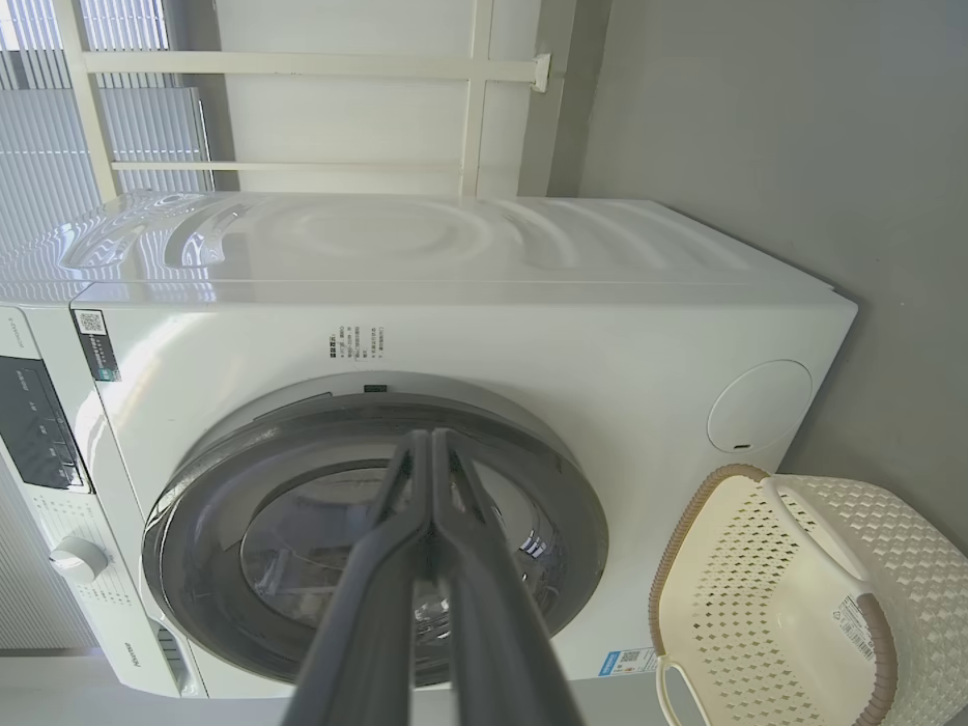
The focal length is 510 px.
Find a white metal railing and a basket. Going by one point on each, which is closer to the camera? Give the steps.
White metal railing: at (473, 70), depth ≈ 90.9 cm
Basket: at (832, 619), depth ≈ 47.2 cm
Comparison: 47.2 < 90.9
Answer: basket
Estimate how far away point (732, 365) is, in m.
0.433
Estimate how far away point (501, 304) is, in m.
0.391
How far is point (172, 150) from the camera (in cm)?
93.1
